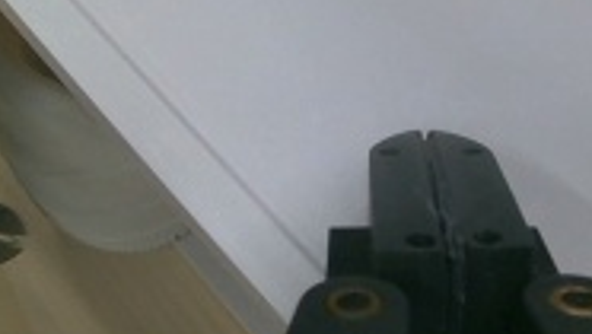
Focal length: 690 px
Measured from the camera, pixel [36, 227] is 29.6 cm away.
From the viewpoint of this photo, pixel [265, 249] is 10.5 cm away.
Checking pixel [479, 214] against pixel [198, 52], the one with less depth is pixel [479, 214].
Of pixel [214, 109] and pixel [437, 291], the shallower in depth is pixel [437, 291].
